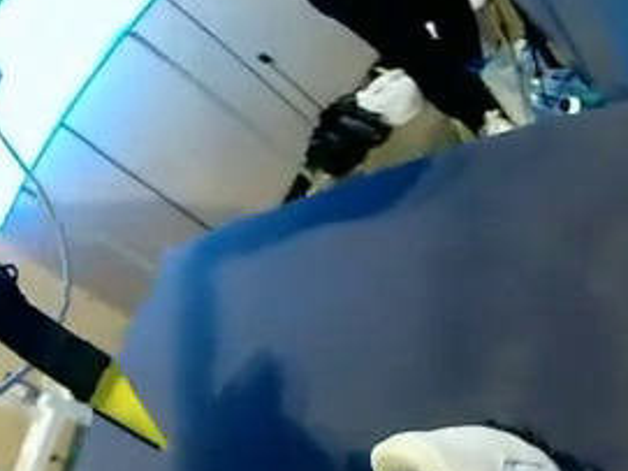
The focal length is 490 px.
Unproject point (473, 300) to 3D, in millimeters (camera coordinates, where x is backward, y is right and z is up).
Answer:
(-331, 113, -45)

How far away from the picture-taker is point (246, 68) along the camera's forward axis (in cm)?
239.2

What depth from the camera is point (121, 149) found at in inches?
80.70

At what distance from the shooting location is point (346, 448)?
0.34 m

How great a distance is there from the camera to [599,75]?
64.9cm

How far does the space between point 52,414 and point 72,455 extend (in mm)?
231

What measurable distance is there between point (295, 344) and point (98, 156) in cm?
184.1

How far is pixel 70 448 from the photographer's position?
1.56m

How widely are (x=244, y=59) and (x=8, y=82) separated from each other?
4.245 ft

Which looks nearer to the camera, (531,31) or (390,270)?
(390,270)

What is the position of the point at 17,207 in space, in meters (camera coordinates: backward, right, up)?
(-1.789, -1.247, 0.160)

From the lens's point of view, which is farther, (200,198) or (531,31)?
(200,198)

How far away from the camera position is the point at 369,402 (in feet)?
1.14

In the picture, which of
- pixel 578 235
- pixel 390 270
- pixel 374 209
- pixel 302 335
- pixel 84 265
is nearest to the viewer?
pixel 578 235

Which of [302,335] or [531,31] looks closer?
[302,335]

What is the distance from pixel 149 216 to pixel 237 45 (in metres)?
0.98

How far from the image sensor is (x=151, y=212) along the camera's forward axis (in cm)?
212.9

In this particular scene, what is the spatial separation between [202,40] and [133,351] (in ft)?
6.15

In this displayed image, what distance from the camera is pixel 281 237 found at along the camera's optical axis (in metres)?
0.62

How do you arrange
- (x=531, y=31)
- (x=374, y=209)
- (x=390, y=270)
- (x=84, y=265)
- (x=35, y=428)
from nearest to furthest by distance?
(x=390, y=270) → (x=374, y=209) → (x=531, y=31) → (x=35, y=428) → (x=84, y=265)

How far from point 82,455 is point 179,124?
169.0 cm

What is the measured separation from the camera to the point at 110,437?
0.72m

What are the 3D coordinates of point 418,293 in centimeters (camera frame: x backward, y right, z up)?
(-38.0, 8.2, -4.5)
